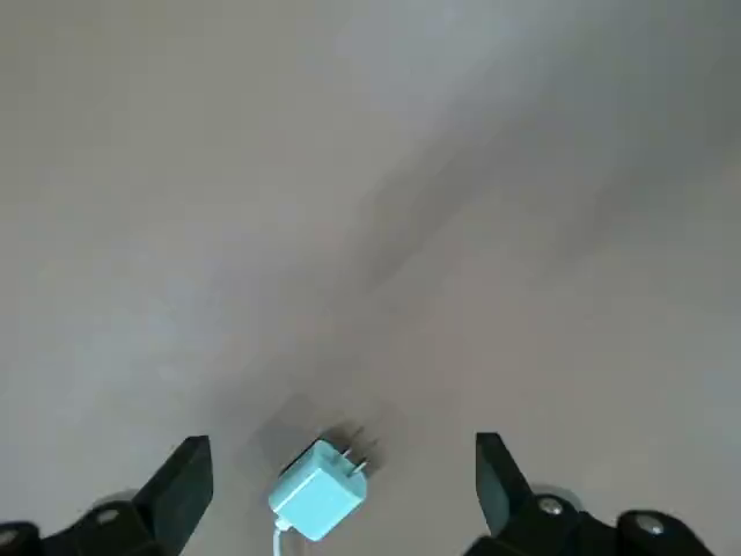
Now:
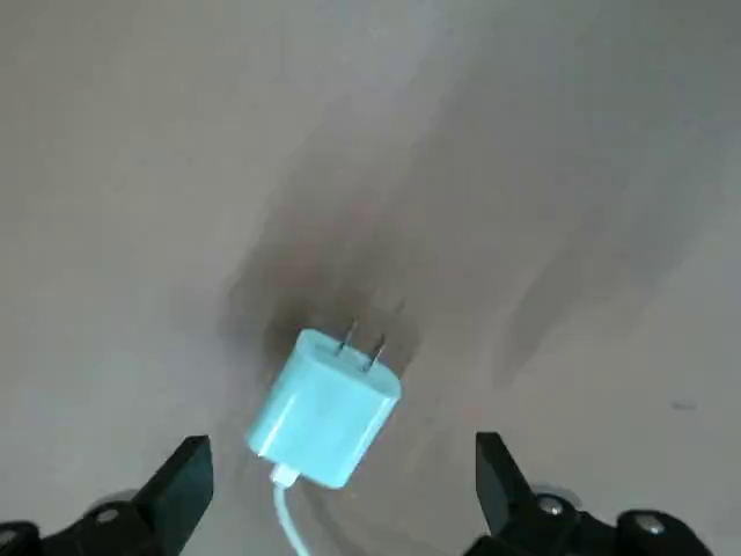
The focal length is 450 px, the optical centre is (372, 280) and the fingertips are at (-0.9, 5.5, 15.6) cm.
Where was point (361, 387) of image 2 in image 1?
[341, 488]
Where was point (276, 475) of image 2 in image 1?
[278, 522]
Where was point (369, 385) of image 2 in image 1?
[347, 487]
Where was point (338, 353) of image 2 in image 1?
[334, 462]
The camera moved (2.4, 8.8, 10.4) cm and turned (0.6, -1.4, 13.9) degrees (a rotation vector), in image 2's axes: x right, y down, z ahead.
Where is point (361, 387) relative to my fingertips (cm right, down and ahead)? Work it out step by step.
Match in image 1: (341, 488)
Lens distortion: small
Corrected for the turn = (341, 488) rotated by (-0.6, 1.4, -13.9) degrees = (403, 494)
Disparity in y = 494 - 387 = 107 px
Pixels from centre = 494 - 280 = 214 px
Depth = (focal length · move down - pixels from centre · move ahead) / disparity = (450 · 8.8 - 214 · 10.4) / 107 = (3960 - 2225.6) / 107 = 1734.4 / 107 = 16.2 cm
Right of the camera = (x - centre x) · depth / focal length = (361 - 372) · 16.2 / 450 = -0.4 cm
Down from the camera = (y - centre y) · depth / focal length = (387 - 280) · 16.2 / 450 = 3.9 cm
Offset = (right, down, depth) - fingertips = (-0.4, 3.9, 16.2) - (-0.9, 5.5, 15.6) = (0.5, -1.6, 0.6) cm
Between the fingers? maybe
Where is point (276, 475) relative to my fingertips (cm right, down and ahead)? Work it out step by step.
Match in image 1: (278, 522)
Lens distortion: small
Corrected for the turn = (278, 522) rotated by (-0.6, 1.4, -13.9) degrees = (350, 542)
Disparity in x = 350 - 276 = 74 px
Pixels from centre = 350 - 372 = -22 px
Depth = (focal length · move right - pixels from centre · move ahead) / disparity = (450 · 2.4 - (-22) · 10.4) / 74 = (1080 - (-228.8)) / 74 = 1308.8 / 74 = 17.7 cm
Right of the camera = (x - centre x) · depth / focal length = (276 - 372) · 17.7 / 450 = -3.8 cm
Down from the camera = (y - centre y) · depth / focal length = (475 - 280) · 17.7 / 450 = 7.7 cm
Offset = (right, down, depth) - fingertips = (-3.8, 7.7, 17.7) - (-0.9, 5.5, 15.6) = (-2.9, 2.2, 2.1) cm
Between the fingers? no
